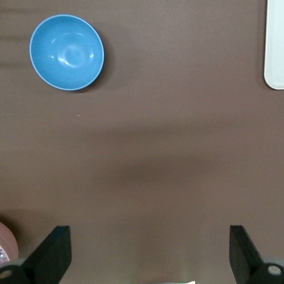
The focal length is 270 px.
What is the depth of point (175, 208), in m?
0.624
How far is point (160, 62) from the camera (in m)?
0.546
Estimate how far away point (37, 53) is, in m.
0.493
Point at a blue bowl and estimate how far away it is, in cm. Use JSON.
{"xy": [66, 52], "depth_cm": 52.3}
